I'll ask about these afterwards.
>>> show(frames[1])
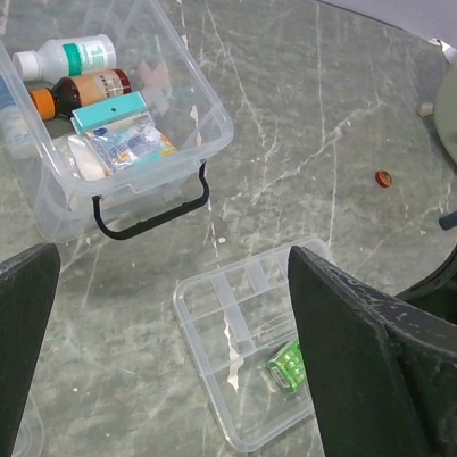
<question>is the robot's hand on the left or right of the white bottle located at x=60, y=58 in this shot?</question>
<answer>right</answer>
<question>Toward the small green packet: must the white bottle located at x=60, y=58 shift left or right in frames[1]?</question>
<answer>right</answer>
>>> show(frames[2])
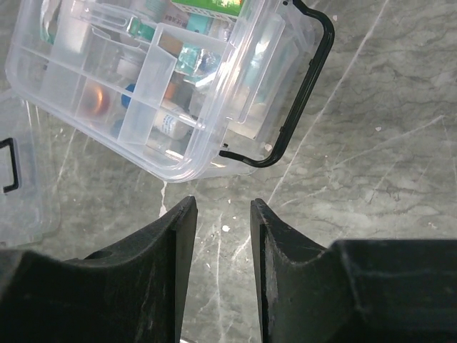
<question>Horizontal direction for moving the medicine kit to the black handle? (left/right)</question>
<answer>right</answer>
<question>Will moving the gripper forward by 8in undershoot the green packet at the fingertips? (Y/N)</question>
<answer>N</answer>
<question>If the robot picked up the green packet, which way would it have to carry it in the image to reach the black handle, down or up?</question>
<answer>down</answer>
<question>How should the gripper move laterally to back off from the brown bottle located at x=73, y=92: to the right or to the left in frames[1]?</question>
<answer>right</answer>
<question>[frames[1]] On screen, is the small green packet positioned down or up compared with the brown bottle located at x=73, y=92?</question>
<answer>down</answer>
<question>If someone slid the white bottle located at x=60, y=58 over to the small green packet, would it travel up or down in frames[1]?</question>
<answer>down</answer>
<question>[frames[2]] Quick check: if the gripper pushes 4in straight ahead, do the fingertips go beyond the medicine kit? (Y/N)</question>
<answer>Y</answer>
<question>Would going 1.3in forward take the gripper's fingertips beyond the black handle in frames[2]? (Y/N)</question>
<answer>N</answer>
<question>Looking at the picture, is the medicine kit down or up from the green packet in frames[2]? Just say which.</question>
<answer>down</answer>
